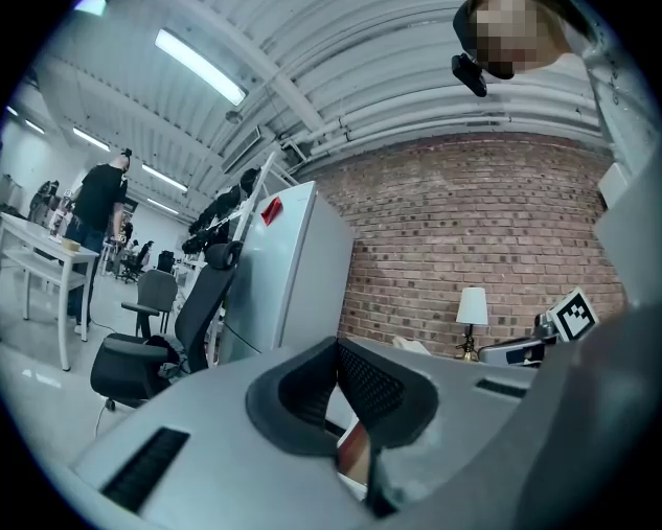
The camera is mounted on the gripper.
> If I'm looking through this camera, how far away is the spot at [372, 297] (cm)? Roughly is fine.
102 cm
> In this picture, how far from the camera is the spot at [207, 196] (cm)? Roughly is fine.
338 cm
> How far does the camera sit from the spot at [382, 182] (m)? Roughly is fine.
1.24 m
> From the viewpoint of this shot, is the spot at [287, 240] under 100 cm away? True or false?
true
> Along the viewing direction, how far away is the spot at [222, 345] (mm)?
780 mm
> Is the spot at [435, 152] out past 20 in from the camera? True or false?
true
